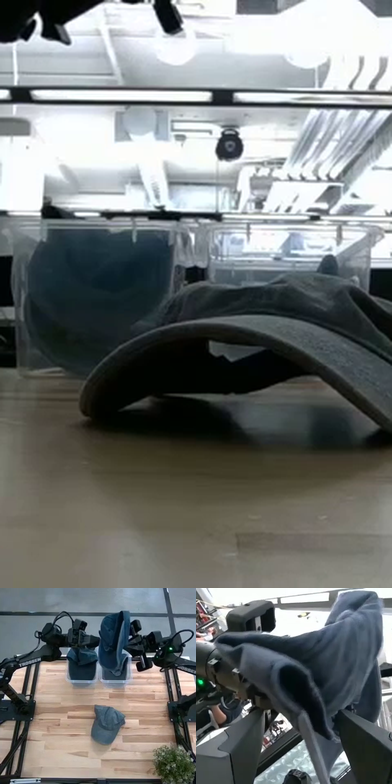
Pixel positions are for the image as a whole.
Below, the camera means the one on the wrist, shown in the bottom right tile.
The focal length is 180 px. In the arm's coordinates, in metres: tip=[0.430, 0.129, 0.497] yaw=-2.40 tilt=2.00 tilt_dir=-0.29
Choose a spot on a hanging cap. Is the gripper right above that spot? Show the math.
Hanging cap: at (331, 681)
Spot straight below the gripper: (304, 718)
Offset right in the image ≈ -0.006 m (measured parallel to the ground, though from here the point appears right of the landing spot)
Offset up in the image ≈ 0.000 m
Image right, in the arm's axes = (cos(yaw), sin(yaw)) = (cos(-2.40), sin(-2.40)) = (-0.737, -0.675)
Image up, in the arm's axes = (-sin(yaw), cos(yaw)) = (0.675, -0.737)
Move = offset right × image right + offset up × image up = -0.006 × (-0.737, -0.675) + 0.000 × (0.675, -0.737) = (0.004, 0.004) m
New position = tip + move = (0.430, 0.129) + (0.004, 0.004) = (0.434, 0.133) m
Distance to move = √(0.004² + 0.004²) = 0.006 m
Lined up (within 0.02 m)? 0.006 < 0.02, so yes
